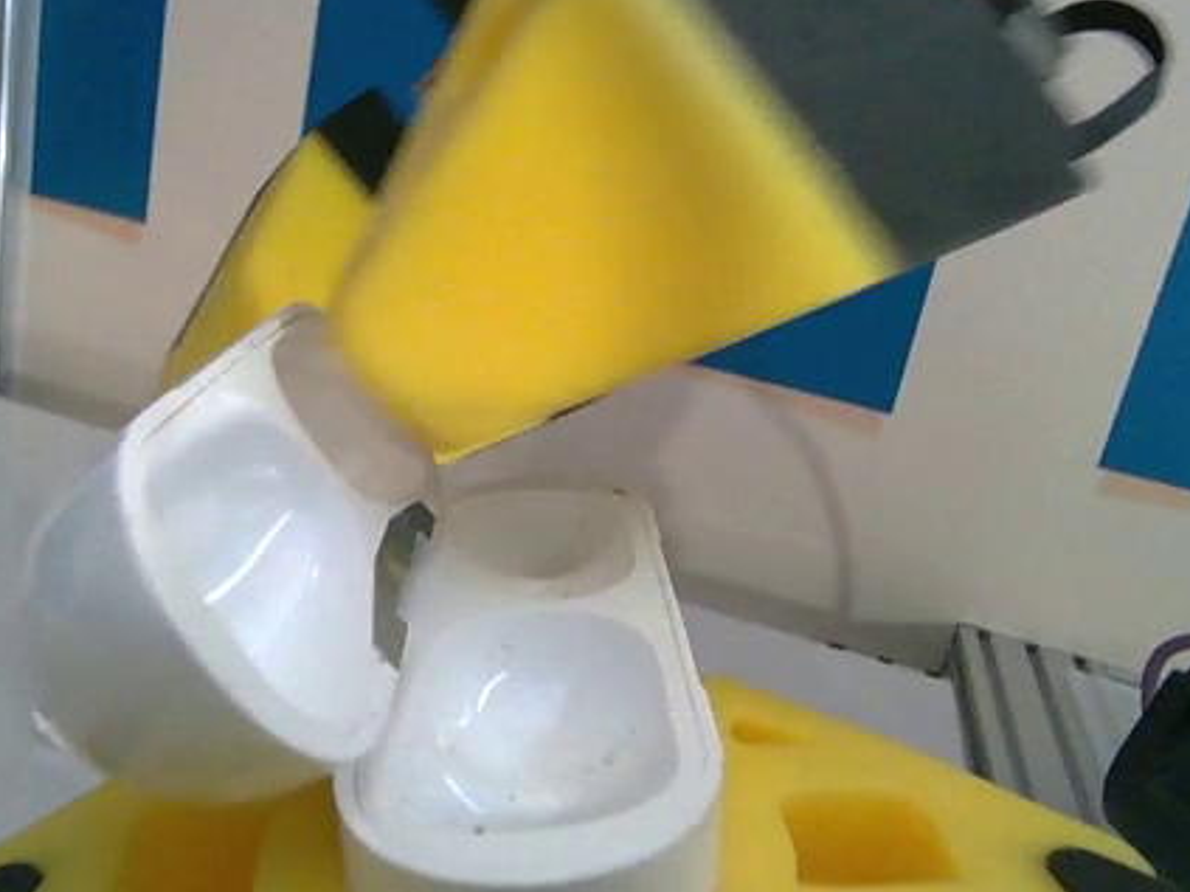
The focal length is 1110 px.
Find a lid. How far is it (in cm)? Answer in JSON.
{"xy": [215, 631], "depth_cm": 5.3}
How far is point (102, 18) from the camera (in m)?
0.770
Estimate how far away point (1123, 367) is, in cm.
65.1
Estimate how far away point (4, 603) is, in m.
0.548
